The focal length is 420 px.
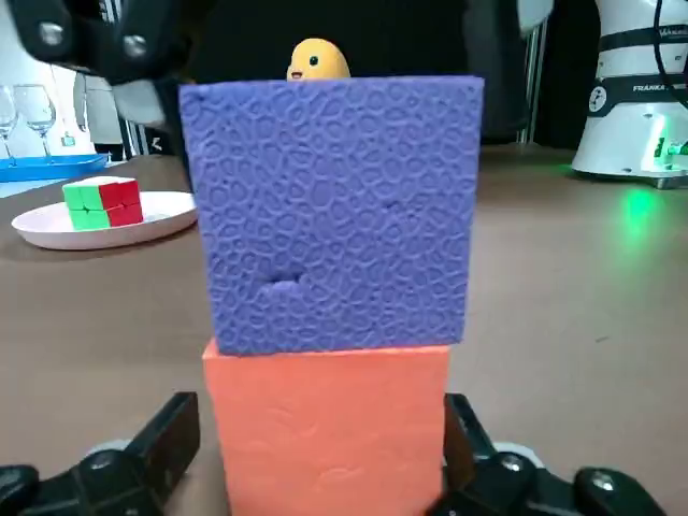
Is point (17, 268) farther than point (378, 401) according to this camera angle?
Yes

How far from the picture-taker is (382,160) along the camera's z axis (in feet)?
0.279

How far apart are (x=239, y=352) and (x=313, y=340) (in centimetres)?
1.8

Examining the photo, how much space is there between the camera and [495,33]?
0.617 feet

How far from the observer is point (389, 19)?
3.794 ft

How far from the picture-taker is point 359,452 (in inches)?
4.40

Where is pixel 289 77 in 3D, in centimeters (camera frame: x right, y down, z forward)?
(-10.3, -34.2, 76.3)

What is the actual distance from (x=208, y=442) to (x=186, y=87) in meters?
0.132

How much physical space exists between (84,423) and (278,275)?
0.136 meters

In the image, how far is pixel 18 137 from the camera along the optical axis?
100.9 cm

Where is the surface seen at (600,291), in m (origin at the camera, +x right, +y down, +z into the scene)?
(0.170, 0.019, 0.277)

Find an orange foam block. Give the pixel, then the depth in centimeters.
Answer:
(328, 430), 10.9 centimeters

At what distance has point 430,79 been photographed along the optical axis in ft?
0.268

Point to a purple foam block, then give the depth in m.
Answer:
[339,210], 0.089 m

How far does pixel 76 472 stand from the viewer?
94 mm

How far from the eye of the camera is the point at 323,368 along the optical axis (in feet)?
0.335

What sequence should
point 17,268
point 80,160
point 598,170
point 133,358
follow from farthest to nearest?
point 80,160
point 598,170
point 17,268
point 133,358

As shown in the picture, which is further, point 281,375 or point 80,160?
point 80,160

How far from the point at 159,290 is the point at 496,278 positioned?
242 millimetres
